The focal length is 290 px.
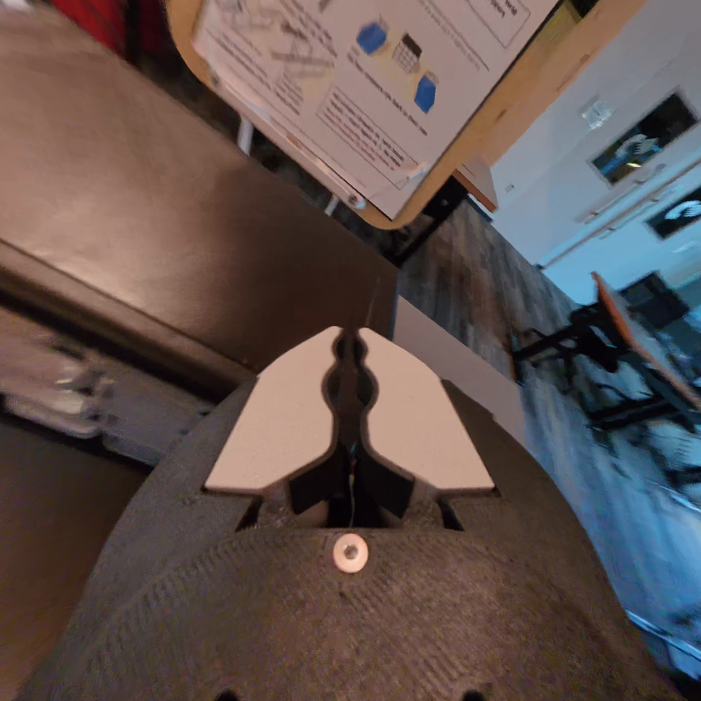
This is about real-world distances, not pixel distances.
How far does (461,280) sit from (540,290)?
2.00m

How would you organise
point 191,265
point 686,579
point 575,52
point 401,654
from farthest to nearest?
1. point 575,52
2. point 686,579
3. point 191,265
4. point 401,654

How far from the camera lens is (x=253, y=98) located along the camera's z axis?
0.34 metres

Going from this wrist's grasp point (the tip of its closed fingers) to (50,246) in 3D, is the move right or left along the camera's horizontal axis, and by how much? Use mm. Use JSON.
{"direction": "left", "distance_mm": 104}

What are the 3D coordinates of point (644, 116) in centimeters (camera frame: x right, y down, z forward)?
(311.5, -248.1, 311.5)

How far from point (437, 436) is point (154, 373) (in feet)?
0.34

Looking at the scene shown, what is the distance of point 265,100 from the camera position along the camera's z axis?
336 millimetres

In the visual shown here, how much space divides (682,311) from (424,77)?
327.5 cm

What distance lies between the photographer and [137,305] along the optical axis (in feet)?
0.36

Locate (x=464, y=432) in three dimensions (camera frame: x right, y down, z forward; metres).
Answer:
(0.030, 0.022, 0.078)

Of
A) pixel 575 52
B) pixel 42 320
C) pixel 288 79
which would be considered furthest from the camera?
pixel 575 52

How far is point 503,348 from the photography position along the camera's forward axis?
2.46 m

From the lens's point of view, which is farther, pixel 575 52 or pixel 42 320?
pixel 575 52

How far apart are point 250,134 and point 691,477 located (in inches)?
177.73

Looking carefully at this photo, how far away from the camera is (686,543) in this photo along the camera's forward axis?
2471 mm

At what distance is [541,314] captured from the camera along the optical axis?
348.5 centimetres

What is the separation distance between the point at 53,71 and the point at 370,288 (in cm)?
19.0

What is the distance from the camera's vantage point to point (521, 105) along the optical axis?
3.87 m

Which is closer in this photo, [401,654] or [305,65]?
[401,654]

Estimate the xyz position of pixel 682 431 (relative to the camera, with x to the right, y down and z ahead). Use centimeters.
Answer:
(409.7, 99.9, 363.3)

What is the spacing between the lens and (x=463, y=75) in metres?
0.30

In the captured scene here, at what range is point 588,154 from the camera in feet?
11.28

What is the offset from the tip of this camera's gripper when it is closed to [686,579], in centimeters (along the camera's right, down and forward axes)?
(246.5, 168.7, 201.0)

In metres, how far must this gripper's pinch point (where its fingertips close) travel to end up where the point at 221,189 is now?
0.11

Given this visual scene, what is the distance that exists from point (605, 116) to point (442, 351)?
4.45 m

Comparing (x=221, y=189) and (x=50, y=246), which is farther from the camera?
(x=221, y=189)

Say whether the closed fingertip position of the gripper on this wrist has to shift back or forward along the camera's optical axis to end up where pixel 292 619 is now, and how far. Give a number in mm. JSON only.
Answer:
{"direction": "back", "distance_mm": 102}
